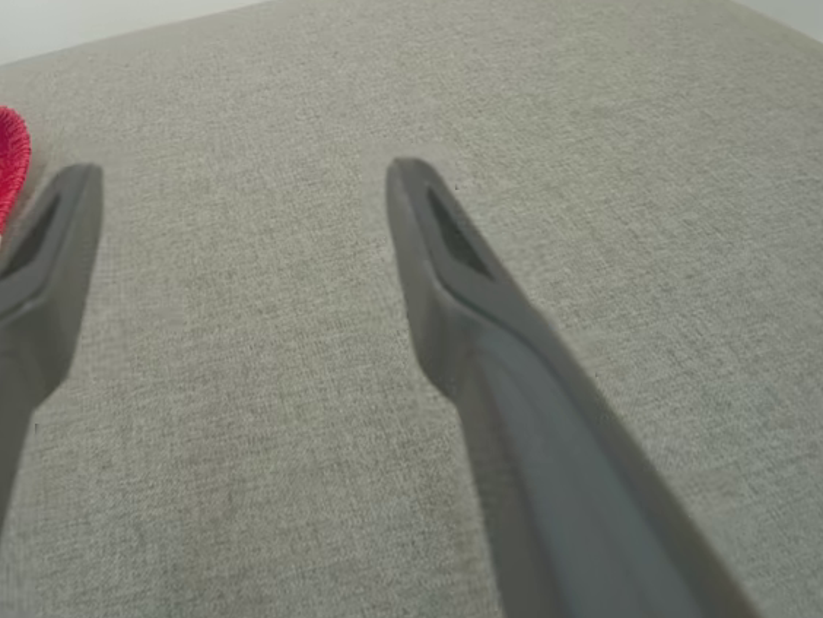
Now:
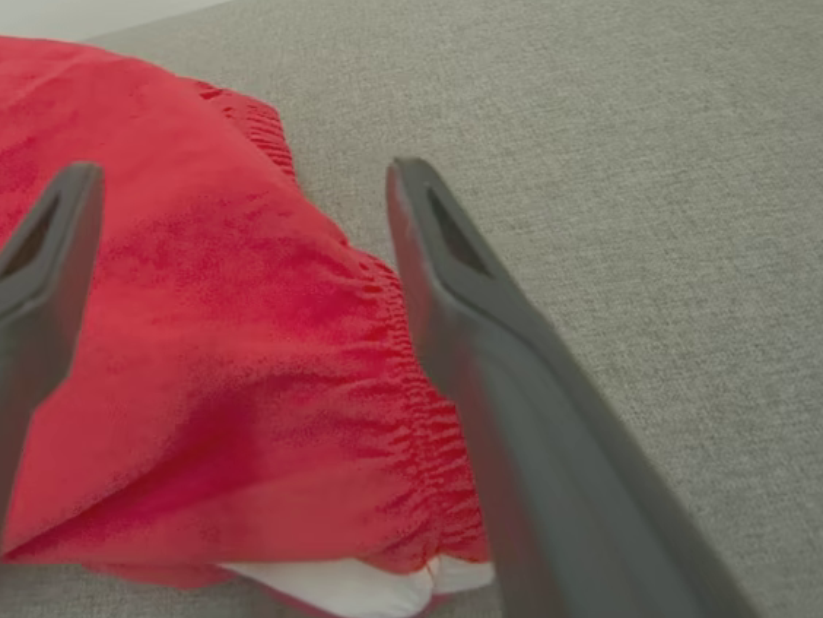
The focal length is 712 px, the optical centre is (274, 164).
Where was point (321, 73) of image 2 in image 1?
[100, 144]
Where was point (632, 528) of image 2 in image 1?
on the gripper
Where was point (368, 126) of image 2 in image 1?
[136, 203]
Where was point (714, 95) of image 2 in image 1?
[459, 166]
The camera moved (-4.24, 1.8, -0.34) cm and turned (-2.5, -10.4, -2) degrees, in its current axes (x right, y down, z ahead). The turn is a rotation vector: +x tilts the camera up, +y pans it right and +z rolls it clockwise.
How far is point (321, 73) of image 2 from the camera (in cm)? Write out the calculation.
Match in image 1: (100, 144)
Lens distortion: small
Corrected for the turn = (100, 144) rotated by (2.5, 10.4, 2) degrees = (234, 110)
Shift in x = 234 - 321 = -87 px
Pixels from centre = 234 - 274 = -40 px
Depth = (focal length · move right - pixels from centre · move ahead) / shift = (712 · (-4.24) - (-40) · (-0.34)) / (-87) = (-3018.88 - 13.6) / (-87) = -3032.48 / (-87) = 34.9 cm
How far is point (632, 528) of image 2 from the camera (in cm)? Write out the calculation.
Match in image 1: it moves with the camera, so can't triangulate
Depth ≈ 5.9 cm
